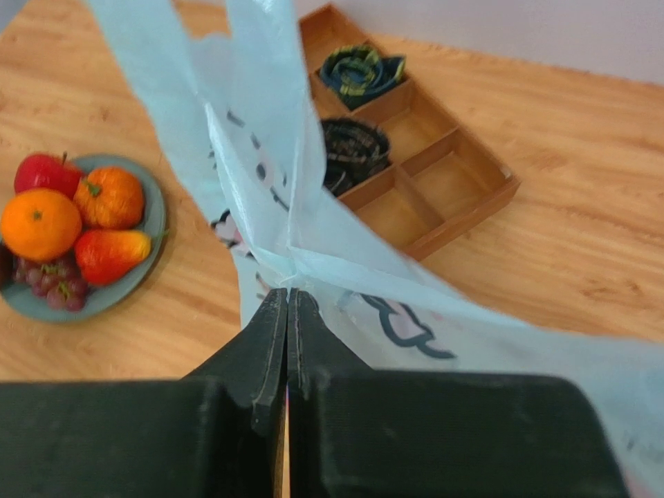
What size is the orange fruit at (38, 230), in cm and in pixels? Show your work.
Physical size ≈ 7.4 cm
Edges: (29, 259), (52, 190)
Size in pixels = sqrt((52 - 29)^2 + (259 - 190)^2) = 73 px
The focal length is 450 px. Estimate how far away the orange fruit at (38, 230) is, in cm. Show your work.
Distance = focal length * physical size / size in pixels = 450 * 7.4 / 73 = 45.6 cm
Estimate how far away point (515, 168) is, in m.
0.501
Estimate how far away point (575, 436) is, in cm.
3.1
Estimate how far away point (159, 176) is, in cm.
57.3
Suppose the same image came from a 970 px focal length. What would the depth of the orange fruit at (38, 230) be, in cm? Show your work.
Distance = focal length * physical size / size in pixels = 970 * 7.4 / 73 = 98.3 cm
